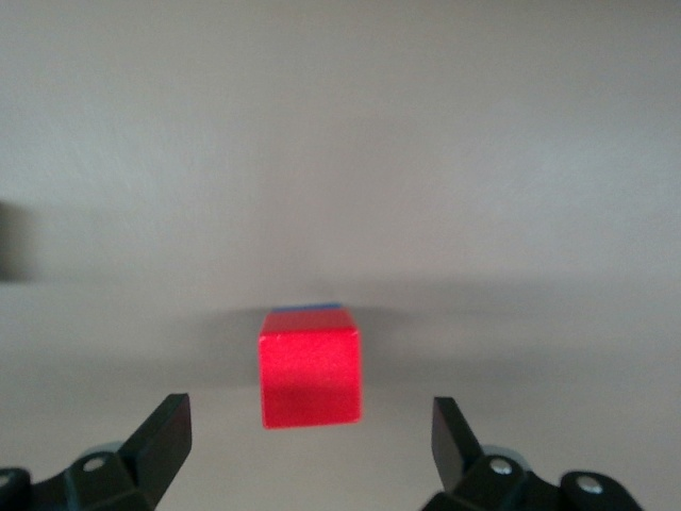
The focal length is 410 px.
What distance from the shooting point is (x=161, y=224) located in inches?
11.13

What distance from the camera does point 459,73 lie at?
29.2 centimetres

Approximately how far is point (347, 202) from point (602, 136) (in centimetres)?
19.9

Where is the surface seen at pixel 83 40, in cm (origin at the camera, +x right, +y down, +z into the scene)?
(-17.1, -14.2, 26.9)

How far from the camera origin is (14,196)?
0.895 feet

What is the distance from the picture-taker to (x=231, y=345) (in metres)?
0.294

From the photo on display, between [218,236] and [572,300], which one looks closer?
[218,236]

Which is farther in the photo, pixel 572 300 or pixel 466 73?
pixel 572 300

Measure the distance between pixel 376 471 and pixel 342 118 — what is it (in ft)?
0.858

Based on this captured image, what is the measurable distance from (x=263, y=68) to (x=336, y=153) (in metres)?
0.076

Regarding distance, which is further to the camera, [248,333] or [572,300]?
[572,300]

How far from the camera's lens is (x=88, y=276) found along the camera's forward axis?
28.1 centimetres

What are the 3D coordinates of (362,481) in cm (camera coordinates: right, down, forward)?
(1.5, 17.0, 31.1)

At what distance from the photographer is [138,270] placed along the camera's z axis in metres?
0.284

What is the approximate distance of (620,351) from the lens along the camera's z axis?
0.321 metres

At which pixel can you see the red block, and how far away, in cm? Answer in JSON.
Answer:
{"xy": [310, 377], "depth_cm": 21.8}

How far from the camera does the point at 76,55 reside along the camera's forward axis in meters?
0.269

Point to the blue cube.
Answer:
(306, 311)

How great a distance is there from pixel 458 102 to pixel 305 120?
0.360 ft
